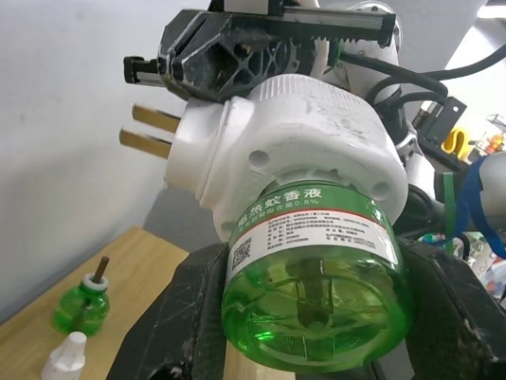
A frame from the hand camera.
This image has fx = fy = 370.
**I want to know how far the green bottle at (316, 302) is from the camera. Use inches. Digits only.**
2.9

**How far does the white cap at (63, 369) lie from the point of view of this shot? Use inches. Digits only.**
10.2

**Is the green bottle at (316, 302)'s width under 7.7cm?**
Yep.

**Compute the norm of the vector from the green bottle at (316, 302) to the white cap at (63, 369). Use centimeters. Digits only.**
25.9

